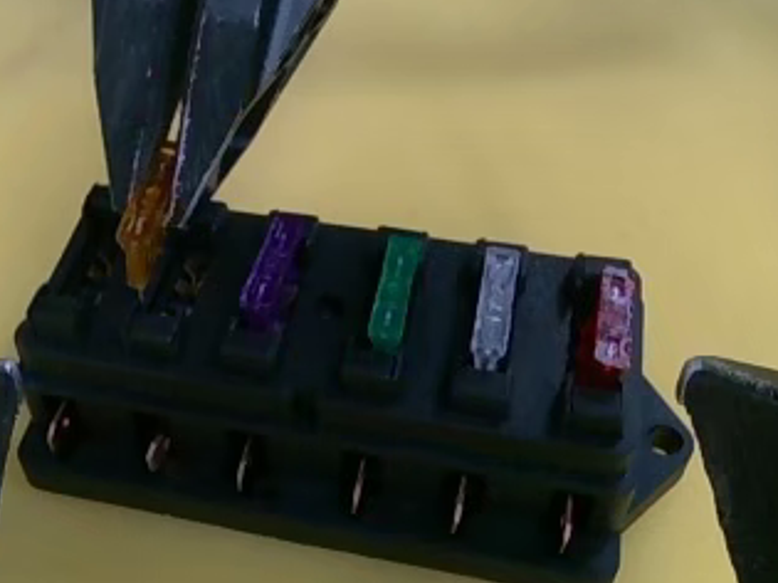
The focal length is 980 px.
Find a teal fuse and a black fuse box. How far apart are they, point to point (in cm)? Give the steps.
Teal fuse: pixel (403, 248), depth ≈ 15.2 cm
Black fuse box: pixel (300, 433), depth ≈ 14.6 cm
Gap across the image ≈ 3.2 cm
Depth gap = 15.2 − 14.6 = 0.6 cm
Distance = √(gap across the image² + depth gap²) = √(3.2² + 0.6²) = 3.3 cm
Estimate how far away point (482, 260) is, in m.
0.15
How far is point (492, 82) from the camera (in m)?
0.23
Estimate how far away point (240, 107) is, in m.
0.13
